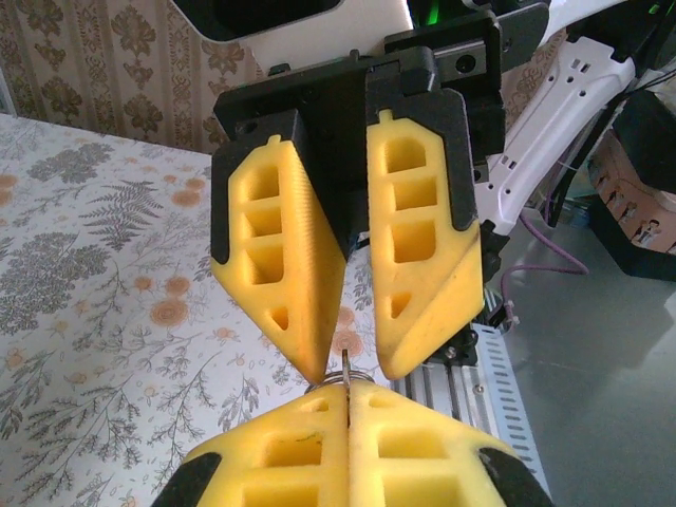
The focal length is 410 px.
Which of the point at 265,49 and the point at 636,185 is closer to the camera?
the point at 265,49

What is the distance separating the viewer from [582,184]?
2.464 feet

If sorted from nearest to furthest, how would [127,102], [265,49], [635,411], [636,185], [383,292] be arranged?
1. [383,292]
2. [265,49]
3. [635,411]
4. [636,185]
5. [127,102]

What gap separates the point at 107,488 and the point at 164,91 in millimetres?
611

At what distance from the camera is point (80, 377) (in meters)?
0.387

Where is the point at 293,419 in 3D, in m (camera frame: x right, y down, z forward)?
(-0.009, 0.030, 0.074)

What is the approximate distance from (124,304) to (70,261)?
98 mm

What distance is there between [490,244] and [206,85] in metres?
0.537

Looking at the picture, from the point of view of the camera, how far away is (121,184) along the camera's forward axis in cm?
61.0

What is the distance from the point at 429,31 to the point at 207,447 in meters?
0.126

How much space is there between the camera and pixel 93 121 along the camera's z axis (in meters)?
0.749

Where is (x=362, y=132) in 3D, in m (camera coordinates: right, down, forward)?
(0.007, -0.041, 0.137)

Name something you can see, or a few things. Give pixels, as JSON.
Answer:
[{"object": "slim silvery metal key", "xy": [345, 372]}]

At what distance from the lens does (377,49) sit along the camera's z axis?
0.133m

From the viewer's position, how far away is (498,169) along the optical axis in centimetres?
42.1

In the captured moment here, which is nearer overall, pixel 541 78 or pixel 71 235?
pixel 71 235

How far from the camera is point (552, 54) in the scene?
63.2cm

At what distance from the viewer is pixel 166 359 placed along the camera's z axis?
41.7cm
